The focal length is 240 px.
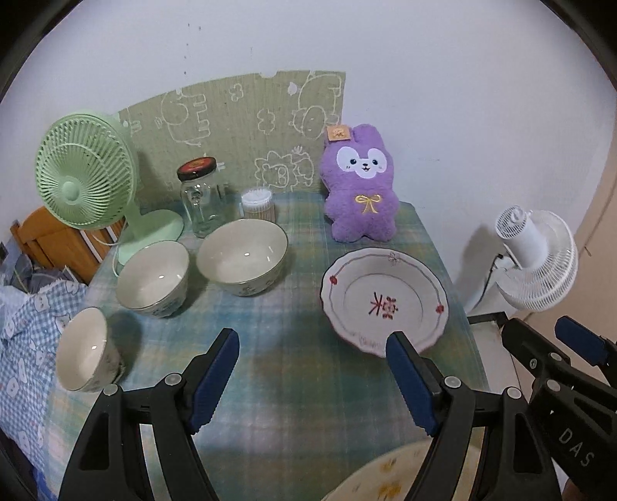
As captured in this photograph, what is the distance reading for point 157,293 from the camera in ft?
0.999

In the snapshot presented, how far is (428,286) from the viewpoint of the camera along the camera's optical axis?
12.33 inches

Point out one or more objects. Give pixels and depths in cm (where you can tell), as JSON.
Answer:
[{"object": "large bowl", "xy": [243, 256], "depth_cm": 34.3}, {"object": "purple plush rabbit", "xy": [361, 189], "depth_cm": 36.6}, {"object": "small bowl", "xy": [87, 355]}, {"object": "green desk fan", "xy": [87, 181]}, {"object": "blue checked cloth", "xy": [23, 339]}, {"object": "glass jar", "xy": [201, 197]}]

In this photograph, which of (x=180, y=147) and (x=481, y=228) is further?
(x=481, y=228)

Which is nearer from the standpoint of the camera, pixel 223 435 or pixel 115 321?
pixel 223 435

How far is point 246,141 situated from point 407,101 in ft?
1.085

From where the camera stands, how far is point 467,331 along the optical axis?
0.936 feet

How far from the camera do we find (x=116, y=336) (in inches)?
10.65

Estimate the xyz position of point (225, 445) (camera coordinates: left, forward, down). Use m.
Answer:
(0.093, 0.193, 0.193)

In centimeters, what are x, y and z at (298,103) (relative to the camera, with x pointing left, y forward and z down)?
(2.4, 36.2, -30.7)

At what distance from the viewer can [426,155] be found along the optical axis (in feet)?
1.422

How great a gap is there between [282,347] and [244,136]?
394mm

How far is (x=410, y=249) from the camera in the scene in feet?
1.314

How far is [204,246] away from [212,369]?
26.3 cm

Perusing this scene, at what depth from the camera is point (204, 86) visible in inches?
12.40

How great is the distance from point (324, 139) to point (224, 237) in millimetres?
274

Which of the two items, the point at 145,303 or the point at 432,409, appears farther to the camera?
the point at 145,303

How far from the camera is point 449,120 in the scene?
0.366 meters
